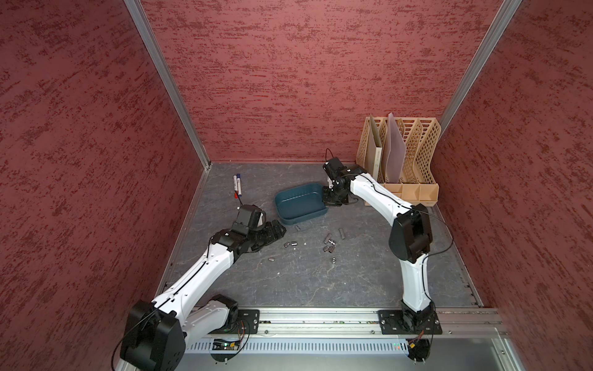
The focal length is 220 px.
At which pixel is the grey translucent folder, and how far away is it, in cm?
(394, 157), 105.0 cm
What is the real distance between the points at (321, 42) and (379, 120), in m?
0.441
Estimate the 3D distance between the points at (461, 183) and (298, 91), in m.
0.798
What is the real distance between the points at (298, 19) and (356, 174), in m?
0.553
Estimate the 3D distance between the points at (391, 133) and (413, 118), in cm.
13.9
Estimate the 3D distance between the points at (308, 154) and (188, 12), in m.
0.753
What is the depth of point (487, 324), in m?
0.764
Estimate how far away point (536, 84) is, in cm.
64.7
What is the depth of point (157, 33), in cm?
78.8
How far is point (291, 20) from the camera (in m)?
0.750
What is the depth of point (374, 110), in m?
1.021
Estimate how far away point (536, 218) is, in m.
0.645
